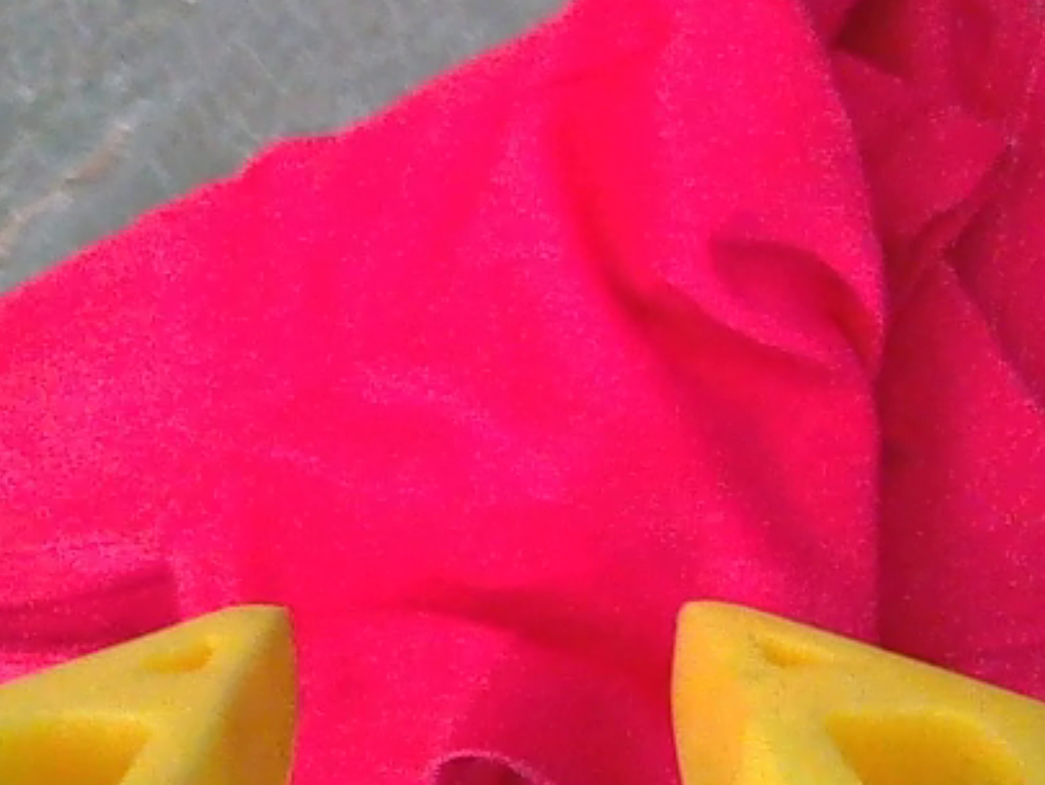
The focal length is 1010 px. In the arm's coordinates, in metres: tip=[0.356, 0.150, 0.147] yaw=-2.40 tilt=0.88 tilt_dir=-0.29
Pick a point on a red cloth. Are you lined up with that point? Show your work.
Red cloth: at (548, 334)
Where the gripper would land if lowered vertically: (796, 603)
Gap right in the image ~ -0.045 m
Gap up in the image ~ 0.053 m
Image right, in the arm's axes = (cos(yaw), sin(yaw)) = (cos(-2.40), sin(-2.40)) = (-0.737, -0.675)
Image up, in the arm's axes = (-sin(yaw), cos(yaw)) = (0.675, -0.737)
Move = gap right * image right + gap up * image up = -0.045 * (-0.737, -0.675) + 0.053 * (0.675, -0.737) = (0.069, -0.009) m
New position = tip + move = (0.356, 0.150) + (0.069, -0.009) = (0.425, 0.141) m
Distance to move = sqrt(0.069**2 + (-0.009)**2) = 0.070 m
Lined up (within 0.02 m)? 0.070 >= 0.02, so no
